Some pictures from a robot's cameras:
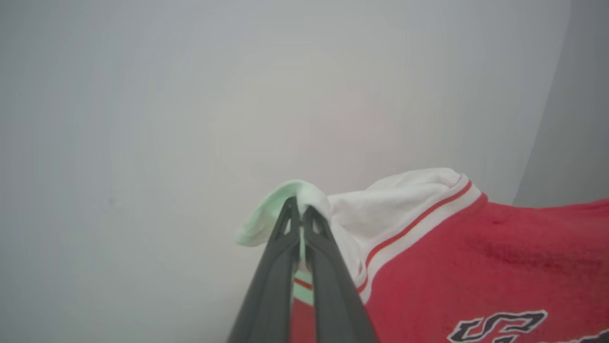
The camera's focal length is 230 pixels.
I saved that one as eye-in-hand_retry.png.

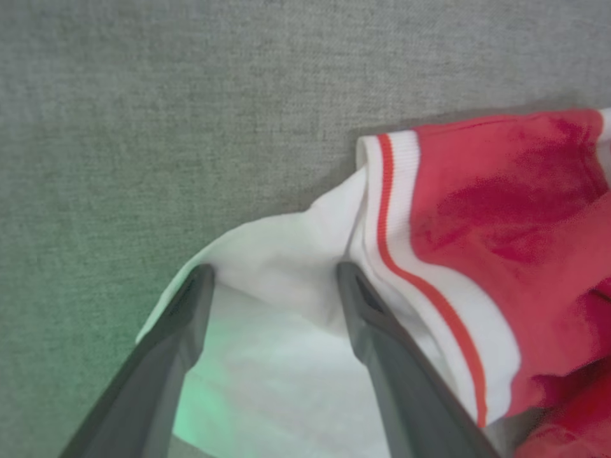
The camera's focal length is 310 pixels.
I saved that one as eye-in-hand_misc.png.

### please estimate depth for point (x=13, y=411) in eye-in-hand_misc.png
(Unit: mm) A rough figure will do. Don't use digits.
Eighty-eight millimetres

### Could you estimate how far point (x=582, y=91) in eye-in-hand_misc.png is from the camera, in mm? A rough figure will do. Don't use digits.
One hundred nineteen millimetres

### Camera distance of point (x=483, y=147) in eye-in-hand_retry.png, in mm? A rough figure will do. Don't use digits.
Four hundred thirty-five millimetres

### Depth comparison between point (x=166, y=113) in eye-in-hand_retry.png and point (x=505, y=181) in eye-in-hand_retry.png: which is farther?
Point (x=505, y=181) in eye-in-hand_retry.png

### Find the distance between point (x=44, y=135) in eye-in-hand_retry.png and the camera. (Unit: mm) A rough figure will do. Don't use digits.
Two hundred fifty millimetres

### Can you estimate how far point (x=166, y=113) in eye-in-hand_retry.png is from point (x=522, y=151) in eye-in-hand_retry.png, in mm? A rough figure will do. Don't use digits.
Six hundred twenty-one millimetres

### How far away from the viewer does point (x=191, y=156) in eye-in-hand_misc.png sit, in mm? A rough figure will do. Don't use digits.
Eighty-four millimetres

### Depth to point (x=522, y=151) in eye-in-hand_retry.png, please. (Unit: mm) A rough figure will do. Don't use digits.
Four hundred thirty-eight millimetres

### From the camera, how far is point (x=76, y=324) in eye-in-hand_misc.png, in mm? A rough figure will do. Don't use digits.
Eighty-six millimetres

